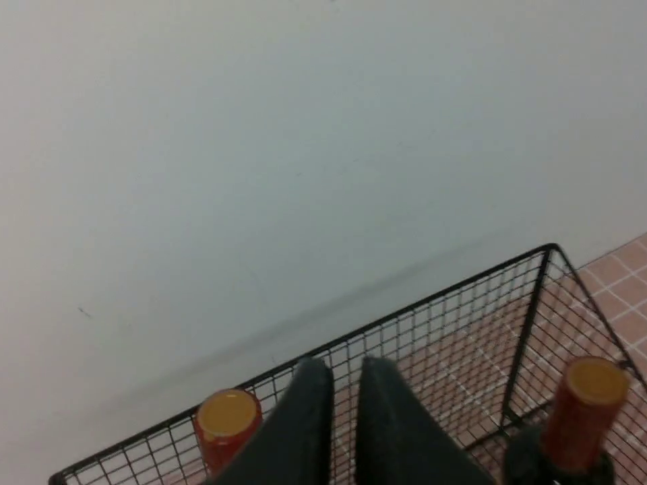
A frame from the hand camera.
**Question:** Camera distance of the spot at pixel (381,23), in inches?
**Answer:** Around 14.7 in.

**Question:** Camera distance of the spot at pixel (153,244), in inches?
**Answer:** Around 14.9 in.

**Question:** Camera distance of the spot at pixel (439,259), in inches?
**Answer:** Around 23.0 in.

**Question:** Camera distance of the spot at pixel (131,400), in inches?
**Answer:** Around 17.9 in.

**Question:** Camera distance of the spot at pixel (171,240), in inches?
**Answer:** Around 15.1 in.

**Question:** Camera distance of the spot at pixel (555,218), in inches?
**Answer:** Around 25.7 in.

